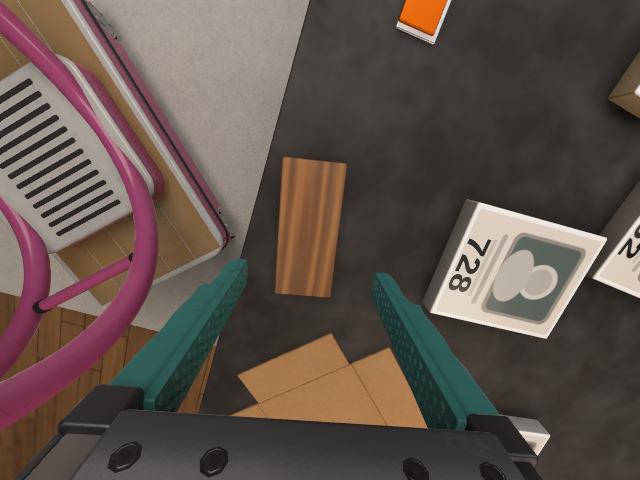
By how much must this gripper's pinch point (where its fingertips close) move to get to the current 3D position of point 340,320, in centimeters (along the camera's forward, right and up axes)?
(12.5, 2.9, -6.7)

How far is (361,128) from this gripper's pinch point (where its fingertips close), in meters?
0.149

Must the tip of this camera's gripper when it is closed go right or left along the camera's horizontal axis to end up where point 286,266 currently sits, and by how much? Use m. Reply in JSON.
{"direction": "left", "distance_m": 0.029}

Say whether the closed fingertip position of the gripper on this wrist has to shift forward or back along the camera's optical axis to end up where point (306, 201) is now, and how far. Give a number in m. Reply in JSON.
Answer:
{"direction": "forward", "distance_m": 0.078}

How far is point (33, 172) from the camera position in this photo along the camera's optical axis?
2.120 ft

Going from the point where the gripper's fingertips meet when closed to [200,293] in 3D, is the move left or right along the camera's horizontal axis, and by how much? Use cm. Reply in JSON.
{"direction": "left", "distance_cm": 4.8}

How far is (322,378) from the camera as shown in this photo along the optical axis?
0.311m

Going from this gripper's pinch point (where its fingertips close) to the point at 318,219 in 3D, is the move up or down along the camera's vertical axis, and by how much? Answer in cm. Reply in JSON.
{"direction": "up", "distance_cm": 4.4}

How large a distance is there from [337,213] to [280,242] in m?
0.064

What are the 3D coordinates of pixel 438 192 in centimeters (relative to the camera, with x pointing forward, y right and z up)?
(25.2, 11.7, 4.7)

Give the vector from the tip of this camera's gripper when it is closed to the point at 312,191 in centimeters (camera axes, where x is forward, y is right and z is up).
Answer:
(7.6, -0.1, 7.0)

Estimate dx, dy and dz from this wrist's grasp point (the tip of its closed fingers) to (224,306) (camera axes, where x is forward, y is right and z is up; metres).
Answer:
(-0.046, -0.039, -0.007)

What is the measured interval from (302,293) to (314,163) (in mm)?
134

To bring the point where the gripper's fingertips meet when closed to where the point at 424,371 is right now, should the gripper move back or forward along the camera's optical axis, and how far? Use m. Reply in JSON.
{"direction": "back", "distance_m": 0.075}

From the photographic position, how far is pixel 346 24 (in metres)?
0.209

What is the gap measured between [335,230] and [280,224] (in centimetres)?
5.4

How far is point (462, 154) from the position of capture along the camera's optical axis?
9.54 inches

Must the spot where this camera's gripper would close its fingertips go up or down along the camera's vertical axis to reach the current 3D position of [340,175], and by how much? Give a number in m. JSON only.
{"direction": "up", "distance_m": 0.085}

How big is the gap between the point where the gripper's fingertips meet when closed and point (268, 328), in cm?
15.6

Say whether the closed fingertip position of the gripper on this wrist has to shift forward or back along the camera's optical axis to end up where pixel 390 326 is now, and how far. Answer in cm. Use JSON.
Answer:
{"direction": "back", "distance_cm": 3.8}
